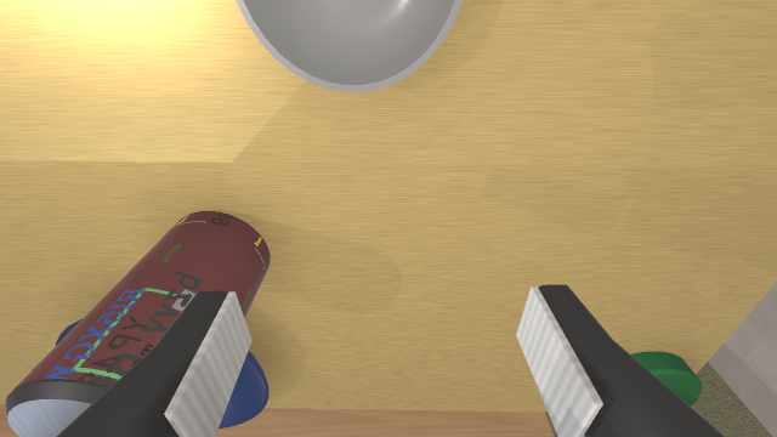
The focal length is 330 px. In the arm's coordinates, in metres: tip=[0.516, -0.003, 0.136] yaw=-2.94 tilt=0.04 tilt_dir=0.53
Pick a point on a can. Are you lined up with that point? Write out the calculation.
Can: at (139, 317)
Going straight down, the gripper lands at: (389, 140)
Offset right in the picture ≈ -0.106 m
Offset up in the picture ≈ -0.047 m
Picture right, in the arm's axes = (cos(yaw), sin(yaw)) = (cos(-2.94), sin(-2.94)) = (-0.980, -0.200)
Picture up, in the arm's axes = (-sin(yaw), cos(yaw)) = (0.200, -0.980)
Move = offset right * picture right + offset up * picture up = -0.106 * (-0.980, -0.200) + (-0.047) * (0.200, -0.980) = (0.094, 0.067) m
Goal = tip + move = (0.516, -0.003) + (0.094, 0.067) = (0.610, 0.064) m
Distance to move = sqrt(0.094^2 + 0.067^2) = 0.115 m
Lined up (within 0.02 m)? 0.115 >= 0.02, so no
